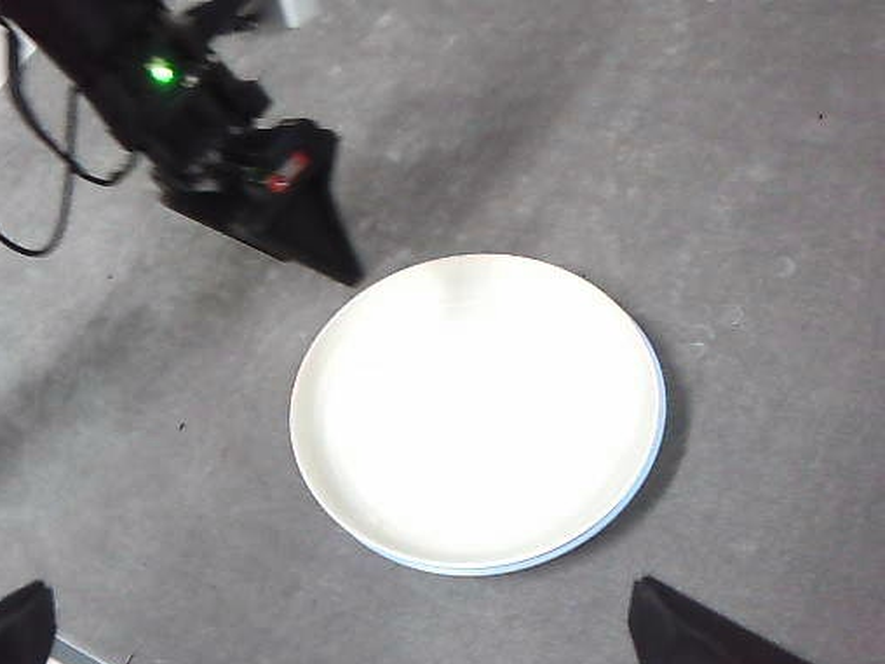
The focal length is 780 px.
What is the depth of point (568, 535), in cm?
39.2
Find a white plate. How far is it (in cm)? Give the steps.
Pixel: (478, 408)
Edge pixels: (290, 415), (666, 415)
Apparent size = 666 - 290 = 376 px
Actual size ~ 21.3 cm
Depth = focal length * actual size / apparent size = 780 * 21.3 / 376 = 44.2 cm
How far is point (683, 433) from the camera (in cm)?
42.3
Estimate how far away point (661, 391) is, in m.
0.414
